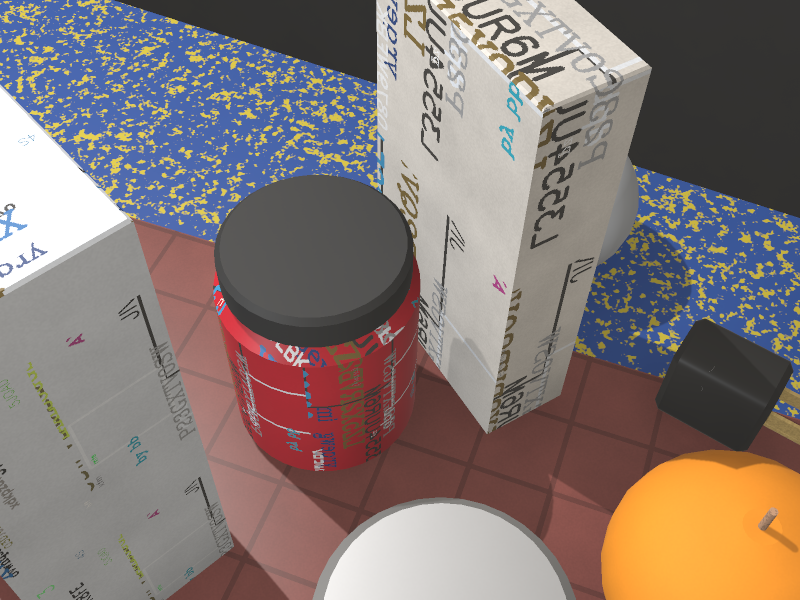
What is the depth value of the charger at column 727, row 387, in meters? 0.348 m.
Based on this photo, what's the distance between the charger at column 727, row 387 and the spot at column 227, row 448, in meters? 0.188 m.
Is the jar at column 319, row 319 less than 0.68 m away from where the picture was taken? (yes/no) Yes.
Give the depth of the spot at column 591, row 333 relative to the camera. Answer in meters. 0.407 m.
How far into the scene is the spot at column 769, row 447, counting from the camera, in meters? 0.374 m.
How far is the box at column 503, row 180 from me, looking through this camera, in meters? 0.277 m.
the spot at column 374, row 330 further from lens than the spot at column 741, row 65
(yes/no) No.
